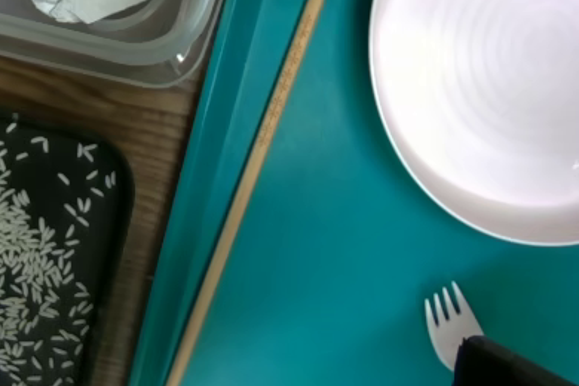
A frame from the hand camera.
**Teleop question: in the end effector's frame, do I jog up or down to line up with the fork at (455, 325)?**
down

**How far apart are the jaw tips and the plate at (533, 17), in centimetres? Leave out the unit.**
22.5

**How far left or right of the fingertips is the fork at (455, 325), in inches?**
right 4.5

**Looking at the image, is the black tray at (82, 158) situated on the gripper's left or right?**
left

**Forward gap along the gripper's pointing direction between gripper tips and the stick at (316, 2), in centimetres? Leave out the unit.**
16.0

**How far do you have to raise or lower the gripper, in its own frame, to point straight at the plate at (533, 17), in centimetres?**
up 4.4

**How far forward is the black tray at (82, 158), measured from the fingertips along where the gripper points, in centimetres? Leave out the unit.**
13.5

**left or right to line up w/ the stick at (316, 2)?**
right

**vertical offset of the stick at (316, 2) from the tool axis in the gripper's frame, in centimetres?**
up 5.0

